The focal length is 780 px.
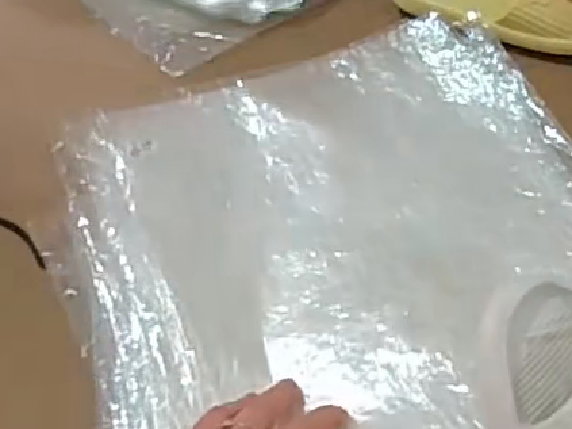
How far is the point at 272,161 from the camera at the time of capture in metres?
0.606

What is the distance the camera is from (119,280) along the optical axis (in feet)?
1.795

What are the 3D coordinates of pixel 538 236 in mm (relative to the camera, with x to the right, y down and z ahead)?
(179, 17, 538)

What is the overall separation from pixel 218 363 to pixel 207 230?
0.317 feet

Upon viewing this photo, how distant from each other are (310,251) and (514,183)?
159mm

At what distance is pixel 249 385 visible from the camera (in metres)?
0.513

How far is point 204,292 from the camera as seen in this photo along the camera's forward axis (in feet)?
1.802

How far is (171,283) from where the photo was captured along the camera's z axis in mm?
551

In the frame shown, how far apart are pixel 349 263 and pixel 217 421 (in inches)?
5.86

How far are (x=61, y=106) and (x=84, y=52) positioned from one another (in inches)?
2.94

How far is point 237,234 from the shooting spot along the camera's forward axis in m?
0.573

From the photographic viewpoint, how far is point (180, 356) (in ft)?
1.717

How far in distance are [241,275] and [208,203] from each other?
6.2 cm

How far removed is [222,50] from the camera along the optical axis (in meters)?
0.758

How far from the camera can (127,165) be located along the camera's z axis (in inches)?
23.44

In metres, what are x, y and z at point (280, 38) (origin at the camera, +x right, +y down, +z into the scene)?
(-0.004, -0.170, 0.764)

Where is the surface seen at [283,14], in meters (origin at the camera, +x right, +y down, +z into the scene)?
(-0.001, -0.199, 0.780)
